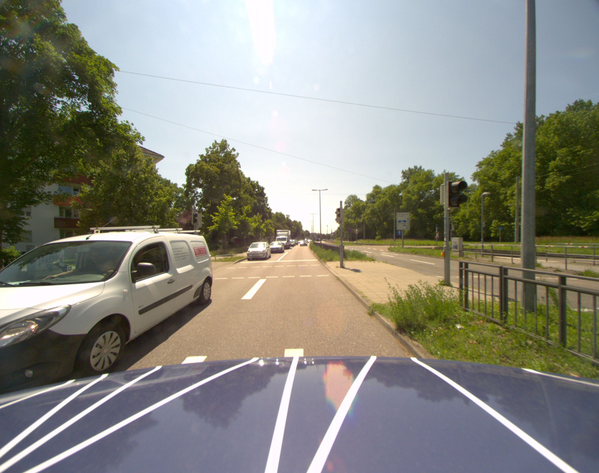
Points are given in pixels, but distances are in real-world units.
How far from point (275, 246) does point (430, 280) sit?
2036 cm

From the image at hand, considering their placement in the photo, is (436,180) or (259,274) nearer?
(259,274)

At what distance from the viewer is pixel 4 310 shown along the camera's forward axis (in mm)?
2320

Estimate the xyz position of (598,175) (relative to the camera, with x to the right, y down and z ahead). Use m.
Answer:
(45.80, -9.35, 35.96)

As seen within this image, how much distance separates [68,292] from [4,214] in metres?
11.5

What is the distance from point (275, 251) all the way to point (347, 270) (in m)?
16.6

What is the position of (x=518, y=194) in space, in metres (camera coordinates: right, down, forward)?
(33.68, -6.41, 35.88)

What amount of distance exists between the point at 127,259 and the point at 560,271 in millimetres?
15602

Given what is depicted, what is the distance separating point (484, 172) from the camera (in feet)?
171

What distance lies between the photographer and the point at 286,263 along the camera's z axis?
51.6ft

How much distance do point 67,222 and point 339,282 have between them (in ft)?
111

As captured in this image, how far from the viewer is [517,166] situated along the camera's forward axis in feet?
140

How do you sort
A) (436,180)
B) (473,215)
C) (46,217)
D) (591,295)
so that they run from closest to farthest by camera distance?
(591,295) → (46,217) → (473,215) → (436,180)

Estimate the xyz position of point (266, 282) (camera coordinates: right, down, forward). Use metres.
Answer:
(-1.34, 1.84, 9.12)

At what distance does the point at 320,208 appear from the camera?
33.7 m

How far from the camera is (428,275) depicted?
1028 cm

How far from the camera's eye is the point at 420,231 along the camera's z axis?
73.7 m

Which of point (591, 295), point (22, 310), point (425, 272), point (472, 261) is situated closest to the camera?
point (22, 310)

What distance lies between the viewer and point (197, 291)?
5.11 m

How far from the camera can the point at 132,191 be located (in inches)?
796

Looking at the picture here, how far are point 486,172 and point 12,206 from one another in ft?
227

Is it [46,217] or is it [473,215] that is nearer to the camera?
[46,217]

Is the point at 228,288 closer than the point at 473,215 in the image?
Yes
